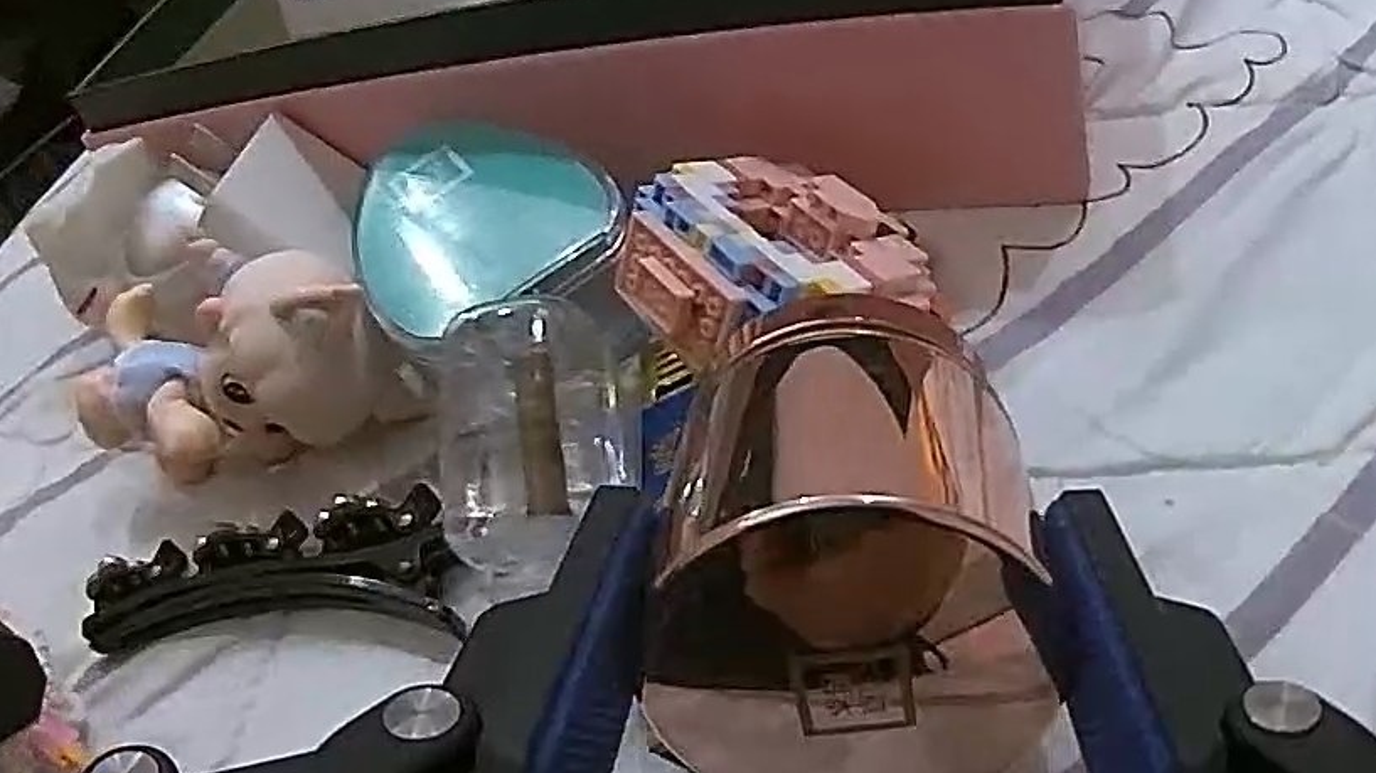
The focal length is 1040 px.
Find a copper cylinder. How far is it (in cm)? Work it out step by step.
Location: (839, 649)
Opposite edges: (652, 578), (1030, 536)
Size in pixels = √((1030 - 652)² + (578 - 536)²) = 380 px
Physical size ≈ 3.7 cm
Distance from the camera = focal length · physical size / size in pixels = 1040 · 3.7 / 380 = 10.1 cm
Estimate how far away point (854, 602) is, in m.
0.094
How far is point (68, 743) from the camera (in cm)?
14.3
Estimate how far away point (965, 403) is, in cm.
11.3
